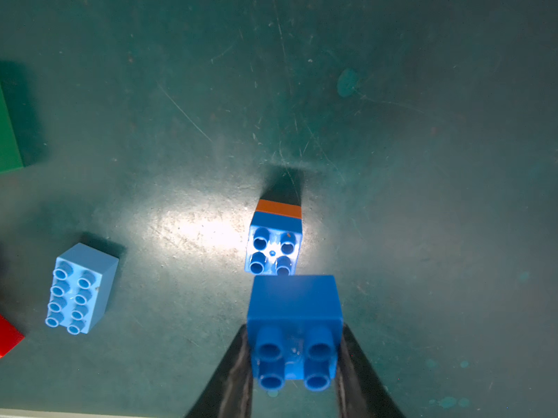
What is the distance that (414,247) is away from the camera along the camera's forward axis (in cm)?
18.5

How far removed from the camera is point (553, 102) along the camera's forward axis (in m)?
0.144

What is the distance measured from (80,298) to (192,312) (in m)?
0.085

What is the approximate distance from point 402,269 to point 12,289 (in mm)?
342

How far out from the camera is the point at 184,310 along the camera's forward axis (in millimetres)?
219

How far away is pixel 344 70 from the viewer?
14.3 cm

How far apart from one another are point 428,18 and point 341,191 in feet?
0.352

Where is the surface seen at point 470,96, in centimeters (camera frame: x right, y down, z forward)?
(12.3, -6.7, 14.5)

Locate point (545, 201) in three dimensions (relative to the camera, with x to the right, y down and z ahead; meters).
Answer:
(0.198, -0.005, 0.167)

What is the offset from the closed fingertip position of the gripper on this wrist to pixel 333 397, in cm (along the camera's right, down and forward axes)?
(5.5, 14.1, 15.8)

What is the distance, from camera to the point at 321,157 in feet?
0.535

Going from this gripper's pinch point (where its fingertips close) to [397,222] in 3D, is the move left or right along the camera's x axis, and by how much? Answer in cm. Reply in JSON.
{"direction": "right", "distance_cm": 8.7}

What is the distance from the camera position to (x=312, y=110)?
153 mm

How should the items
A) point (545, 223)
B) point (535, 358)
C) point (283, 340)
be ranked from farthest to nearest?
1. point (535, 358)
2. point (545, 223)
3. point (283, 340)

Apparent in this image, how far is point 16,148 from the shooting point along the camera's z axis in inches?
6.60

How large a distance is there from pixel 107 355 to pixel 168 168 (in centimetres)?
20.2

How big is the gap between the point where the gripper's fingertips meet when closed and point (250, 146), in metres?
0.115

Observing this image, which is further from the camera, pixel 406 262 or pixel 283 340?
pixel 406 262

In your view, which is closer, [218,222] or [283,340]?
[283,340]

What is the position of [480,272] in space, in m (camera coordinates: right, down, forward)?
(0.168, 0.050, 0.190)

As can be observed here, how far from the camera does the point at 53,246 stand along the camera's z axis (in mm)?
201

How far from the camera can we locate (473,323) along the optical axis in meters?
0.210

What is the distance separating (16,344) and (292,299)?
1.005ft

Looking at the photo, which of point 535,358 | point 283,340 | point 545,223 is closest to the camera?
point 283,340

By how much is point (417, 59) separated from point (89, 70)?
0.206m

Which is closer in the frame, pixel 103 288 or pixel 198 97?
pixel 198 97

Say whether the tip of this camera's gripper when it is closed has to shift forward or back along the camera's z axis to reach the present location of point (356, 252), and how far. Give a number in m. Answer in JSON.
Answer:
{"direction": "forward", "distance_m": 0.093}
